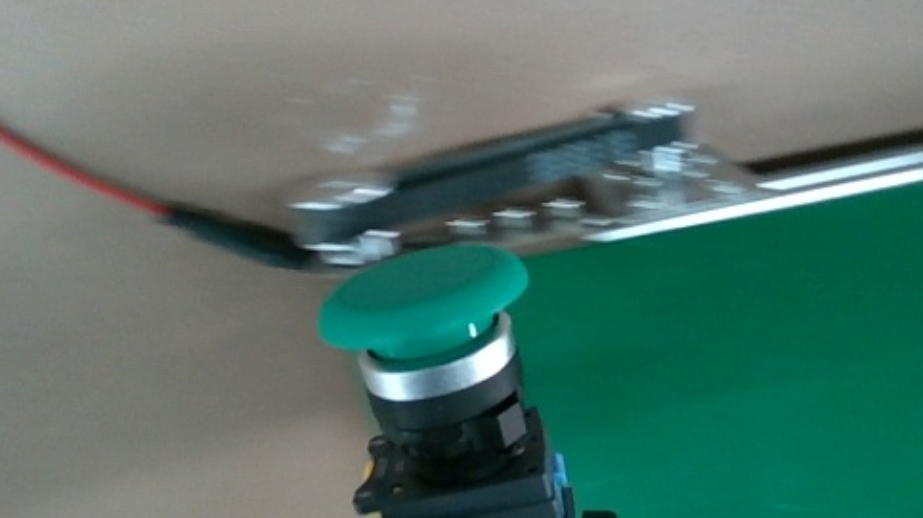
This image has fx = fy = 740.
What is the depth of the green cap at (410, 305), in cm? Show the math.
True span ≈ 3.8 cm
Edges: (320, 318), (522, 291)
Apparent span = sqrt((522 - 320)^2 + (318 - 291)^2) = 204 px
Depth = focal length * true span / apparent span = 740 * 3.8 / 204 = 13.8 cm
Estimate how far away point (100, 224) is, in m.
0.267
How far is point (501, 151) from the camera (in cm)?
23.3
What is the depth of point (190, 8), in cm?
24.3
